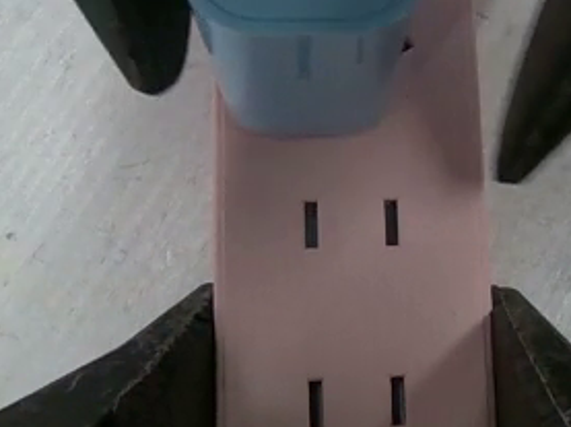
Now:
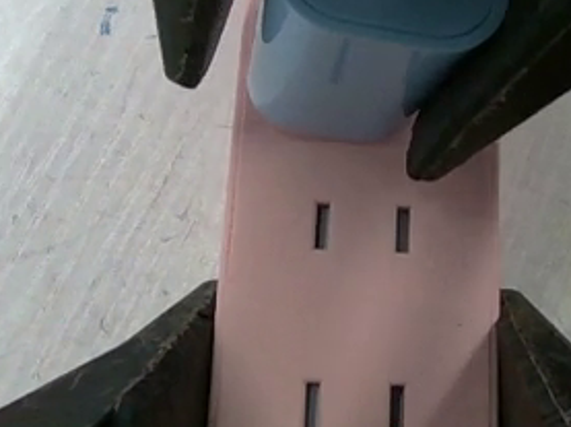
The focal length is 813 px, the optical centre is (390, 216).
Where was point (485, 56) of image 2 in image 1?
moved
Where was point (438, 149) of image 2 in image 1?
moved
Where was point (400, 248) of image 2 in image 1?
moved
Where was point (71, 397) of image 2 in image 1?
on the gripper
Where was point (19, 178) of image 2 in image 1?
out of view
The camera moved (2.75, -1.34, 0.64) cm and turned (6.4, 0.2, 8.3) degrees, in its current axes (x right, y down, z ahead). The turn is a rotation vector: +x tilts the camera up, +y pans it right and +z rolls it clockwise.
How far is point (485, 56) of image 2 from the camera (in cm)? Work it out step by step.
Match in image 1: it moved, so can't triangulate
Depth by eye ≈ 9.2 cm
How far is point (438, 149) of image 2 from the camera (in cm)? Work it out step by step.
Match in image 1: it moved, so can't triangulate
Depth by eye ≈ 10.8 cm
